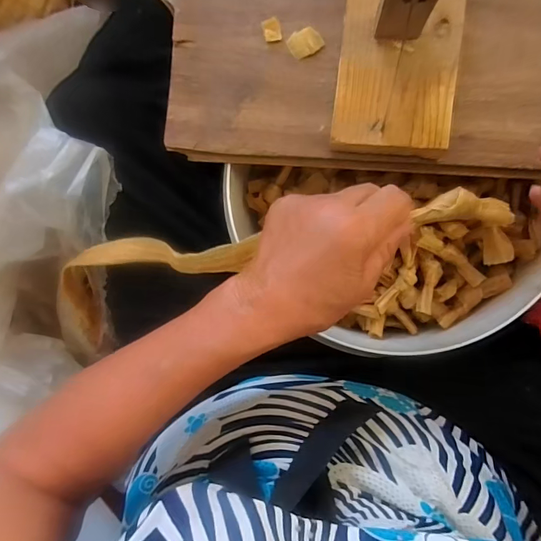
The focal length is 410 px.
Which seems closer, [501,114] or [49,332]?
[501,114]

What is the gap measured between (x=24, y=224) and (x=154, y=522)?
299mm

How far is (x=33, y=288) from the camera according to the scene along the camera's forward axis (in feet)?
1.895

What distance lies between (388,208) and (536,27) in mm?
224

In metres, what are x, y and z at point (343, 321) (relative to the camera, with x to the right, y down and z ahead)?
(0.080, 0.056, 0.447)

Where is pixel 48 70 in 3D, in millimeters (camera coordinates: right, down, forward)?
(-227, -204, 416)

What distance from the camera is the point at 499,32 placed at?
32.3 cm

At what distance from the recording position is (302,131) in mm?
338

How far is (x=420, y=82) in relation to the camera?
1.018ft

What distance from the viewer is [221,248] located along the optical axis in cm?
30.4

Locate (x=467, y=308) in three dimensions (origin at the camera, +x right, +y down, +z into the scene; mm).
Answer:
(190, 36, 393)

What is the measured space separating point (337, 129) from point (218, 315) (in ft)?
0.572

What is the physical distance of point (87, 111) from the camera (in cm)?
41.4

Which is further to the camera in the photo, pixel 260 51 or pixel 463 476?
pixel 260 51

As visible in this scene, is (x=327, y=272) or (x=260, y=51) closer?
(x=327, y=272)

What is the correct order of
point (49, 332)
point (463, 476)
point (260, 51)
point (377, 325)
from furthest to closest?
point (49, 332) → point (377, 325) → point (260, 51) → point (463, 476)

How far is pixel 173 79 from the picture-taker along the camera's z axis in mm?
352

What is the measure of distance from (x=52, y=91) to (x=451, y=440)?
475 millimetres

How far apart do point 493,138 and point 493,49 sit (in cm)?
7.0

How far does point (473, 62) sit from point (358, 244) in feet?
0.694

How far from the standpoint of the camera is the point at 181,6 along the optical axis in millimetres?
350

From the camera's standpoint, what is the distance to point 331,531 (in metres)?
0.200

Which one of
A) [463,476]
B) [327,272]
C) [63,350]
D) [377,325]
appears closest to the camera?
[327,272]
